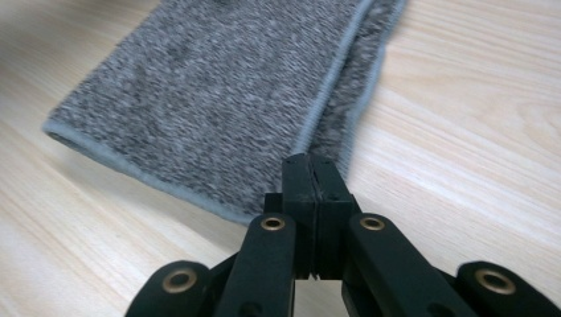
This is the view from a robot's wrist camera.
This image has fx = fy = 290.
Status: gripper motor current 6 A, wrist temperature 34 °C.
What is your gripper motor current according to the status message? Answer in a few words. 6 A
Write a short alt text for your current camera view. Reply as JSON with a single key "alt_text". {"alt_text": "A black robot gripper over a pale wood-grain surface, with a speckled grey cloth with blue-grey edging in front of it."}
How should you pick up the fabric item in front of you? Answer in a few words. Pinch an edge and lift gently.
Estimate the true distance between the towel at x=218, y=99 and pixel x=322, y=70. 60 mm
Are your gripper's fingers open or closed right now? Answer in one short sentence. My gripper's fingers are closed together.
